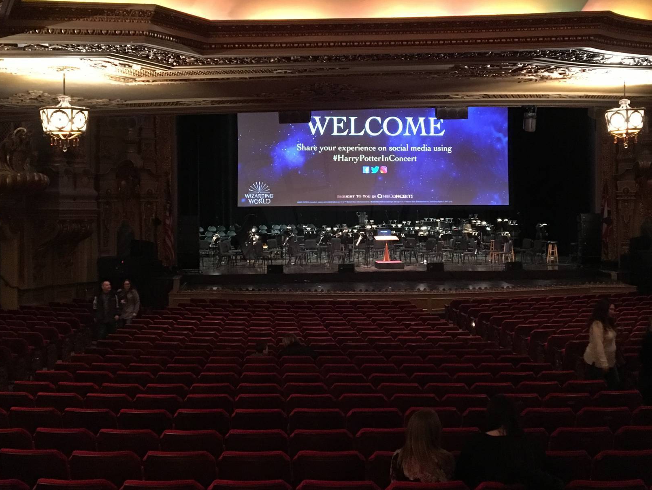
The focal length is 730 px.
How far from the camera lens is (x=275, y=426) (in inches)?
221

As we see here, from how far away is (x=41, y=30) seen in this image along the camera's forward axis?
22.2 ft

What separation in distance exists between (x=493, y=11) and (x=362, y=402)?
435 centimetres

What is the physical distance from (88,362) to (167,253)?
42.8 ft

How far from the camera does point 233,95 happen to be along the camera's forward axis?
426 inches

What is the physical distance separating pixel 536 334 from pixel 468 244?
11376mm

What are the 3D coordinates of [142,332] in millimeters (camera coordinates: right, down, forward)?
(-2584, 1216, 10494)

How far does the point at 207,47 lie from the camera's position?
25.1 ft

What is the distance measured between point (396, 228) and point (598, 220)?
607 centimetres

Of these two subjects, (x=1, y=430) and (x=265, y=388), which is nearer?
(x=1, y=430)

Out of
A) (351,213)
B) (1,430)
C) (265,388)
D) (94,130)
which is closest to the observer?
(1,430)

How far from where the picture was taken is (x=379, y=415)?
217 inches

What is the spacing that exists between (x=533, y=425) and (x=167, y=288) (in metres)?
13.6

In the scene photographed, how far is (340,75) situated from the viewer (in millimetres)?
8992

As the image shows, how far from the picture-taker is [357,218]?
25.5m

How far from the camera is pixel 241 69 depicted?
8.50m

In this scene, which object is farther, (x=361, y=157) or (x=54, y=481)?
(x=361, y=157)

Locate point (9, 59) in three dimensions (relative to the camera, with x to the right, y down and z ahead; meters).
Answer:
(-3.36, -1.97, 7.78)

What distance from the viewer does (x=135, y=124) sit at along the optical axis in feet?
67.8

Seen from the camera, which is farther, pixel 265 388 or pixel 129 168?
pixel 129 168

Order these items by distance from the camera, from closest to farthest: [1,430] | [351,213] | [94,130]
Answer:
1. [1,430]
2. [94,130]
3. [351,213]

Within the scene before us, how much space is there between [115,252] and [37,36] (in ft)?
46.3

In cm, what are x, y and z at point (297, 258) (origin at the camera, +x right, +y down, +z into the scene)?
(-81, 37, 2069)
